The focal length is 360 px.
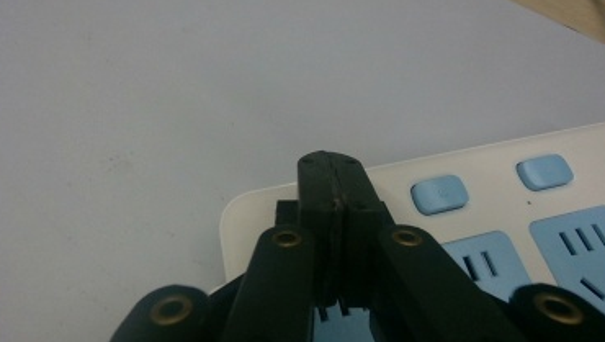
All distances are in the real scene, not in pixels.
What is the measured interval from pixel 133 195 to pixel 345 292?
0.334 feet

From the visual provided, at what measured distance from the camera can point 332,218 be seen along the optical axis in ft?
0.258

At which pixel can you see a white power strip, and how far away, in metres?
[579, 203], 0.124 metres

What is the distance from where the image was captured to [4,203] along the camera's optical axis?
137 millimetres

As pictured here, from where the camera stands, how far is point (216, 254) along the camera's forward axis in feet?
0.445

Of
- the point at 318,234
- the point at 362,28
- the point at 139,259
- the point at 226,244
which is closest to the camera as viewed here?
the point at 318,234

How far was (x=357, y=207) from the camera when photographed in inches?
3.07

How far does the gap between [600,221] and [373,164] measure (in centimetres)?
8.1

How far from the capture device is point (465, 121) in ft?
0.568

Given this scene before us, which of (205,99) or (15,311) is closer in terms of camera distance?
(15,311)

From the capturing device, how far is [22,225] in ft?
0.439

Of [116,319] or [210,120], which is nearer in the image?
[116,319]

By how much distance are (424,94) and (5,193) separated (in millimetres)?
190

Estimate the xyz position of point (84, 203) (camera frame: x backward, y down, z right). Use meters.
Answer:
(-0.139, 0.013, -0.087)

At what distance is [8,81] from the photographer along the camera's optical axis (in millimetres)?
162

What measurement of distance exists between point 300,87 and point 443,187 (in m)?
0.086

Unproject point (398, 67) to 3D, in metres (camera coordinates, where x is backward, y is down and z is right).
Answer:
(-0.185, -0.054, 0.050)

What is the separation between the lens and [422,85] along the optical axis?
0.593ft
